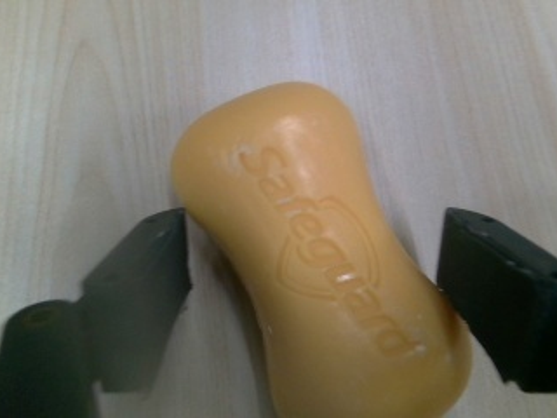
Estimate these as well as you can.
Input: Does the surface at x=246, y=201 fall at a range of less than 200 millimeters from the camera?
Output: Yes.
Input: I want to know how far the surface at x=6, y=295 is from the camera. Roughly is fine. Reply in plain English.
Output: Somewhere near 107 millimeters.
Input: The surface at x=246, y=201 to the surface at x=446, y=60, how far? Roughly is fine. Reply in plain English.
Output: I get 91 millimeters.
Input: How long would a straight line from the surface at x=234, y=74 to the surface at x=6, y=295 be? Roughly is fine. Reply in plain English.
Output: Somewhere around 95 millimeters.
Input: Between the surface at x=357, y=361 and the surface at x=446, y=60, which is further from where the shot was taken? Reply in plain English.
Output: The surface at x=446, y=60 is the farther one.
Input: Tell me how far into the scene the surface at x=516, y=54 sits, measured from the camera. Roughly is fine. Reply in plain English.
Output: 133 millimeters.
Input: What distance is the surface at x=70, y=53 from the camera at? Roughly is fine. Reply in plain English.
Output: I'd estimate 123 millimeters.
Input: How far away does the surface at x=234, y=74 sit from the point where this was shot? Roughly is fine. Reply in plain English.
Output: 125 millimeters or so.
